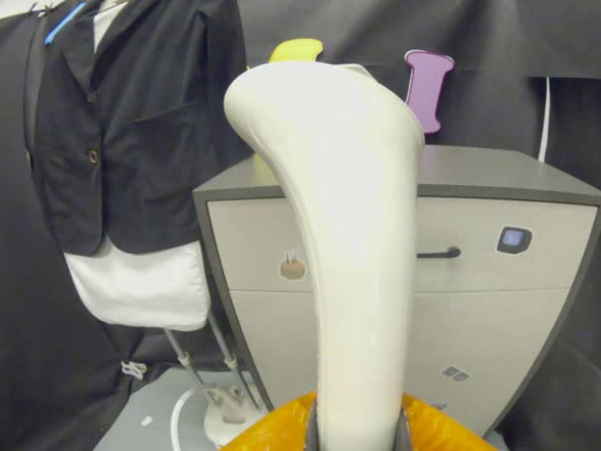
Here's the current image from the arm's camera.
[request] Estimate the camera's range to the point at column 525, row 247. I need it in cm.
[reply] 34.6 centimetres
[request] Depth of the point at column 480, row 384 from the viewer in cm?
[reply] 45.5 centimetres
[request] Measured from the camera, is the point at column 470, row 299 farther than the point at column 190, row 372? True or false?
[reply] false
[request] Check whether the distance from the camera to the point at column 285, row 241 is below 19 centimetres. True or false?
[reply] false
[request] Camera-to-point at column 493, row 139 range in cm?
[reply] 80.7 centimetres
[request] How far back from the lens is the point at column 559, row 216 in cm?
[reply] 31.5 centimetres
